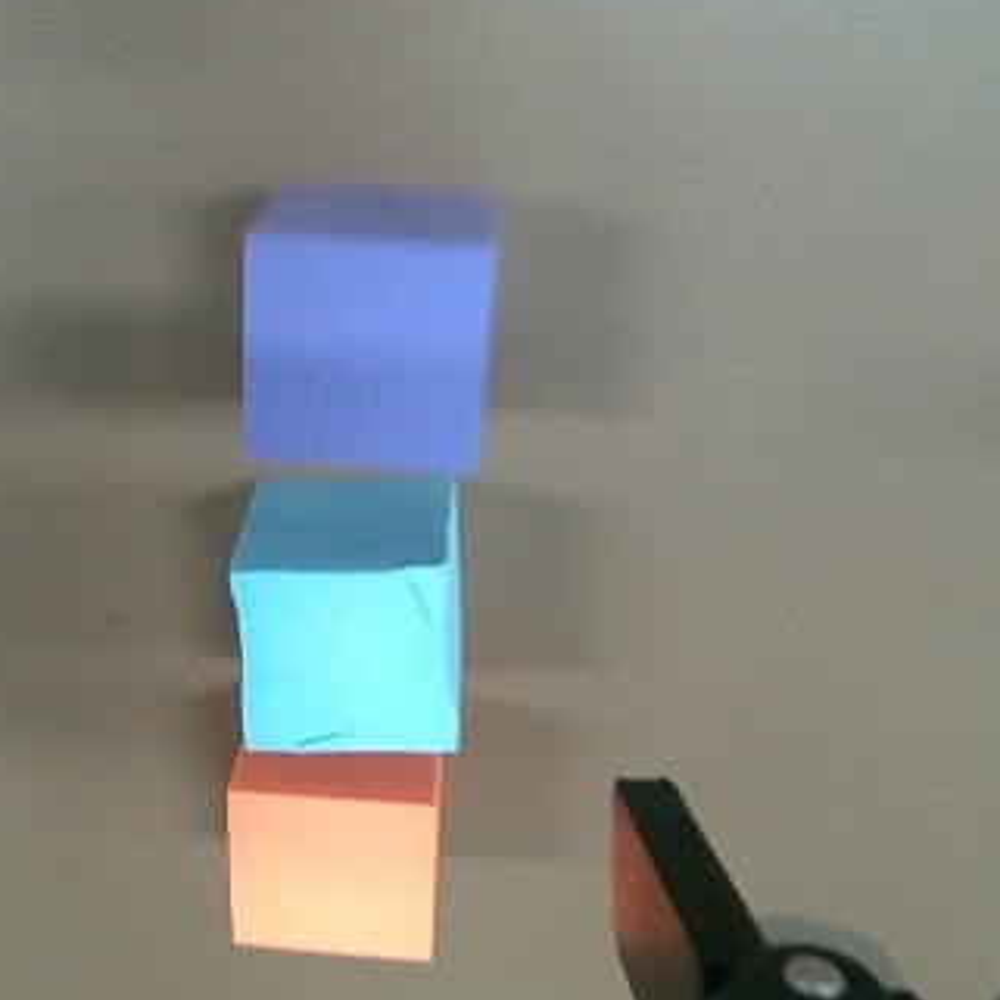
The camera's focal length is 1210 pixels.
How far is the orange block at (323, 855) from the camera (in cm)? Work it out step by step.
Physical size ≈ 6.2 cm
Edges: (230, 854), (436, 858)
Size in the image = √((436 - 230)² + (858 - 854)²) = 206 px
Distance from the camera = focal length · physical size / size in the image = 1210 · 6.2 / 206 = 36.4 cm
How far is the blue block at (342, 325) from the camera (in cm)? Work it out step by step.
Physical size ≈ 6.2 cm
Edges: (244, 319), (490, 335)
Size in the image = √((490 - 244)² + (335 - 319)²) = 247 px
Distance from the camera = focal length · physical size / size in the image = 1210 · 6.2 / 247 = 30.4 cm
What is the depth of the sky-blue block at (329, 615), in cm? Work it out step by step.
Physical size ≈ 6.1 cm
Edges: (238, 615), (459, 615)
Size in the image = 459 - 238 = 221 px
Distance from the camera = focal length · physical size / size in the image = 1210 · 6.1 / 221 = 33.4 cm
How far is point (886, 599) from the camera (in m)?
0.375
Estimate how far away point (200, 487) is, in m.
0.391
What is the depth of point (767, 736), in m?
0.399
